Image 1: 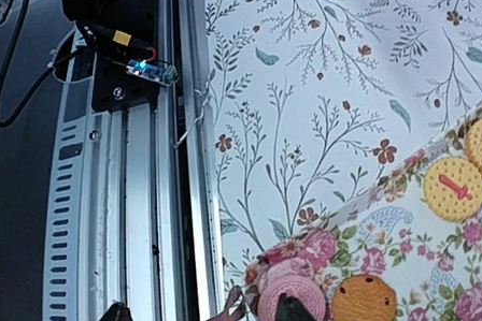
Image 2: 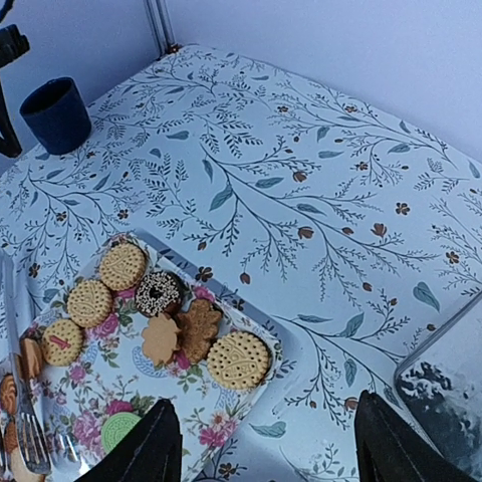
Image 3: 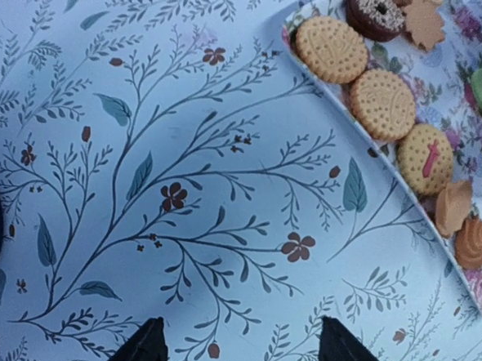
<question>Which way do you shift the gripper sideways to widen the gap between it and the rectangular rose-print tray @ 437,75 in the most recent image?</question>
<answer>Left.</answer>
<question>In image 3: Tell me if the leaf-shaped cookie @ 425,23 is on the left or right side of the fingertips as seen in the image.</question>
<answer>Right.</answer>
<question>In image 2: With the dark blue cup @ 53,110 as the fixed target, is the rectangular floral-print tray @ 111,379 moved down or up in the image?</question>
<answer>Up.</answer>
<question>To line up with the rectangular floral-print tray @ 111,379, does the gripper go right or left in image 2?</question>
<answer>Left.</answer>
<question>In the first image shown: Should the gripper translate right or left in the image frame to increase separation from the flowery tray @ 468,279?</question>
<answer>Left.</answer>
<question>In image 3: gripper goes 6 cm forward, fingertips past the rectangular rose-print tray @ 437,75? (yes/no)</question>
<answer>No.</answer>
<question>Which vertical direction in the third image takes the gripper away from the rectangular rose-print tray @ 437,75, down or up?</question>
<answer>Down.</answer>
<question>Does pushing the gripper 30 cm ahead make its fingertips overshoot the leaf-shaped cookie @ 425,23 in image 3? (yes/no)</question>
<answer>Yes.</answer>
